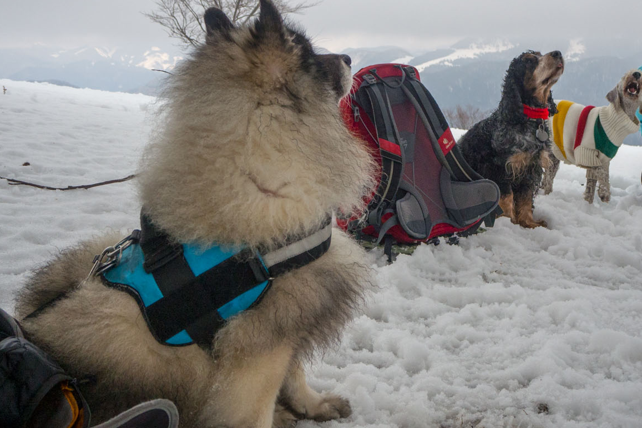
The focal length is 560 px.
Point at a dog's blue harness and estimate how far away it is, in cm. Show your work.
Pixel: (198, 278)
Endpoints: (89, 276), (328, 248)
Span in the image = √((328 − 89)² + (276 − 248)²) = 241 px
Real span ≈ 30.4 cm
Distance from the camera = focal length × real span / span in the image = 560 × 30.4 / 241 = 70.6 cm
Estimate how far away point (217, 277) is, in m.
0.70
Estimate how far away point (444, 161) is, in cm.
163.3
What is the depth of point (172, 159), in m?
0.75
